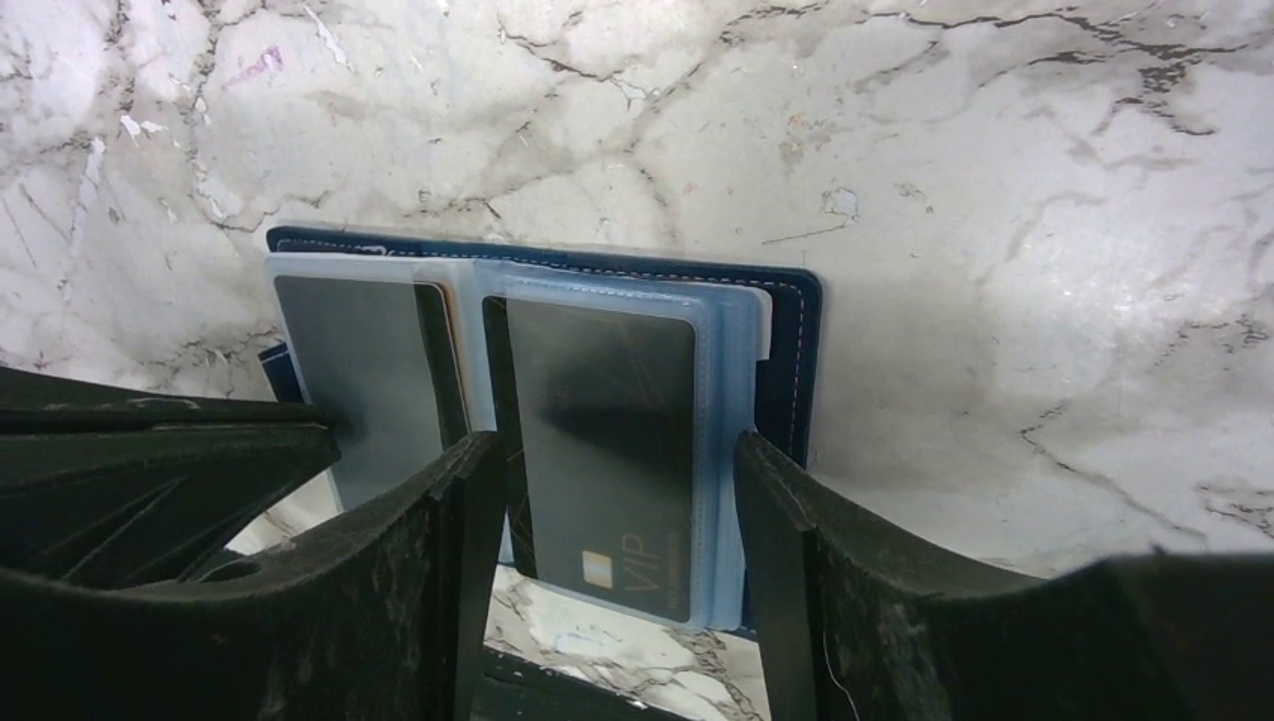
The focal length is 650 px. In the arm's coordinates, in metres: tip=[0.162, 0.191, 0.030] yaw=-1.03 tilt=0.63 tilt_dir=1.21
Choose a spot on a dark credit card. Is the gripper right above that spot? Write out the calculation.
Dark credit card: pixel (591, 367)
Going straight down, the gripper lands at: (628, 436)
Gap right in the picture ~ -0.009 m
Gap up in the picture ~ 0.017 m
Picture right, in the arm's axes = (cos(yaw), sin(yaw)) = (cos(-1.03), sin(-1.03)) = (0.515, -0.857)
Picture up, in the arm's axes = (-sin(yaw), cos(yaw)) = (0.857, 0.515)
Move = gap right * picture right + gap up * picture up = -0.009 * (0.515, -0.857) + 0.017 * (0.857, 0.515) = (0.010, 0.016) m
Target = tip + move = (0.162, 0.191) + (0.010, 0.016) = (0.172, 0.207) m
Distance to move = sqrt(0.010**2 + 0.016**2) = 0.019 m
Lined up (within 0.02 m)? 0.019 < 0.02, so yes
